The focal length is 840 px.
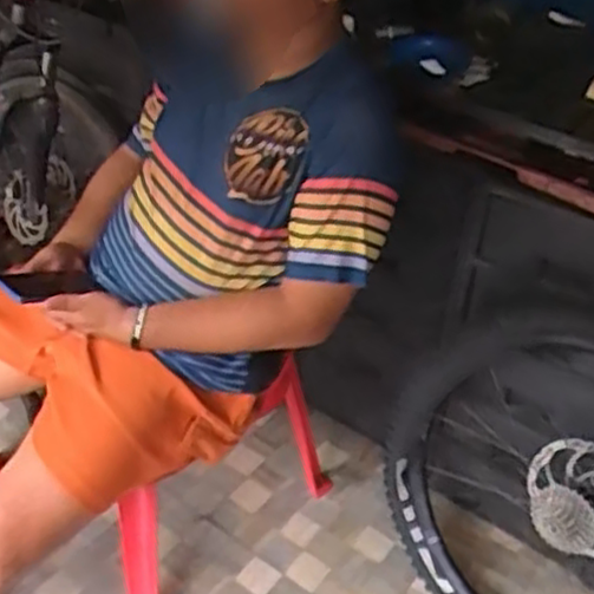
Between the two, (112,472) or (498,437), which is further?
(498,437)

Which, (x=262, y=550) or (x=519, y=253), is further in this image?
(x=262, y=550)

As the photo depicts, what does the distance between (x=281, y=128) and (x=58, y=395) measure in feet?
1.711

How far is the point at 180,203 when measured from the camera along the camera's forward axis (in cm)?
126.1

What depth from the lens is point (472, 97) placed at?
138.0cm

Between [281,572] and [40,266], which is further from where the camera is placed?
[281,572]

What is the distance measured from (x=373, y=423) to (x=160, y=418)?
2.368ft

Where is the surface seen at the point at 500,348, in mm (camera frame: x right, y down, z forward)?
(346, 86, 1467)

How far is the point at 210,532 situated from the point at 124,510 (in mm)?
172

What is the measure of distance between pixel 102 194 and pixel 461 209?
0.633 m

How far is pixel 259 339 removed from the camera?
48.81 inches

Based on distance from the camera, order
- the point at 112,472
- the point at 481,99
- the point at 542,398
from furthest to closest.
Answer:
1. the point at 542,398
2. the point at 481,99
3. the point at 112,472

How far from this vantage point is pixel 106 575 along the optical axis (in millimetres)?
1588

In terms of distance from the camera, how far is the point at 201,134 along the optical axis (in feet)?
4.313

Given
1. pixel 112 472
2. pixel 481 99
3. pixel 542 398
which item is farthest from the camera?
pixel 542 398

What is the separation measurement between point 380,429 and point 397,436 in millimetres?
273

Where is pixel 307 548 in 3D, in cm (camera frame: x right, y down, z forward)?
(1.9, 48.5, 170.1)

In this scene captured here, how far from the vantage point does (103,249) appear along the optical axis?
1298mm

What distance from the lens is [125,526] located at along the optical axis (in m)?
1.650

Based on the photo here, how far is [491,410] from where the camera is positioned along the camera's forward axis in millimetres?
1618

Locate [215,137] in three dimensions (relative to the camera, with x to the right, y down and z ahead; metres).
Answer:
(-0.128, -0.251, 1.301)

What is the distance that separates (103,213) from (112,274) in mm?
215

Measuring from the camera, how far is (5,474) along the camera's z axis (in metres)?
1.172
